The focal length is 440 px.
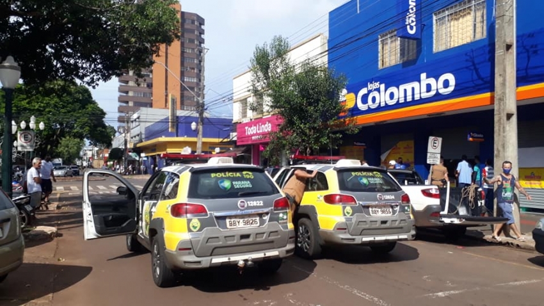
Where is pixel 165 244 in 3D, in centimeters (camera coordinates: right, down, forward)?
(-136, 116, 558)

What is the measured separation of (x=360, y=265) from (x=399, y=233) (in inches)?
32.9

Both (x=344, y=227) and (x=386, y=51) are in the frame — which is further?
(x=386, y=51)

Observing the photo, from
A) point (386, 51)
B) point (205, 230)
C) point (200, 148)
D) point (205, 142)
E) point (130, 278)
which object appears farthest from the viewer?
point (205, 142)

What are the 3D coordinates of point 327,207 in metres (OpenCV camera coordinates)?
(0.92, 0.90, 7.26)

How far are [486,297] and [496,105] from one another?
613 centimetres

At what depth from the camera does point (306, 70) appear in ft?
55.3

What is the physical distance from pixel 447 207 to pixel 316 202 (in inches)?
140

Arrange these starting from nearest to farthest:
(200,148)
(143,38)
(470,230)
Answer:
(470,230), (143,38), (200,148)

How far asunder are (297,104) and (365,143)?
546 cm

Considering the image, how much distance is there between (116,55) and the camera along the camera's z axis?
14.2 meters

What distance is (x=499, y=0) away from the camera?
1016cm

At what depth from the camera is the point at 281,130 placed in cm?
1742

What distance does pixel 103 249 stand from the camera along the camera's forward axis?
908 cm

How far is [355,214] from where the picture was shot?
7.04m

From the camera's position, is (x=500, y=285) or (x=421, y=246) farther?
(x=421, y=246)

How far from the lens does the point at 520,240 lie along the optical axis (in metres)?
9.38

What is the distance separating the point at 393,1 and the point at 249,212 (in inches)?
582

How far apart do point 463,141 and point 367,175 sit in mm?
10148

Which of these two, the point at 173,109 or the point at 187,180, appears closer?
the point at 187,180

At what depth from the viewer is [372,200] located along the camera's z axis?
7172 mm

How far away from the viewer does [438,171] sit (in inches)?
502

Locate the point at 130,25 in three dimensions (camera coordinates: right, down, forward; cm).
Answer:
(-432, -387, 1331)
